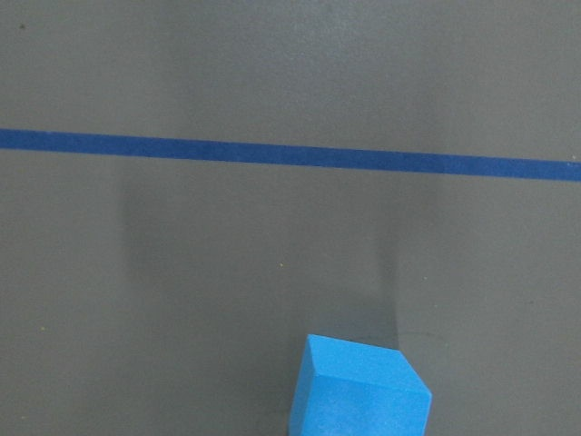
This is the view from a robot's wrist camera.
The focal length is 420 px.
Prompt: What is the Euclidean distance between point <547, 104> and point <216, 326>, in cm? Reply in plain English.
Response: About 21.1 centimetres apart.

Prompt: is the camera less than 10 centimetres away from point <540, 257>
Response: No.

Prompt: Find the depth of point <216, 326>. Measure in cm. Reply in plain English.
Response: Somewhere near 22.1 centimetres.

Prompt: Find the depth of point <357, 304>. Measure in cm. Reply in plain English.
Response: 22.3 centimetres.

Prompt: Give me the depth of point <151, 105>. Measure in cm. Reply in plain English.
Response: Point <151, 105> sits about 21.6 centimetres away.

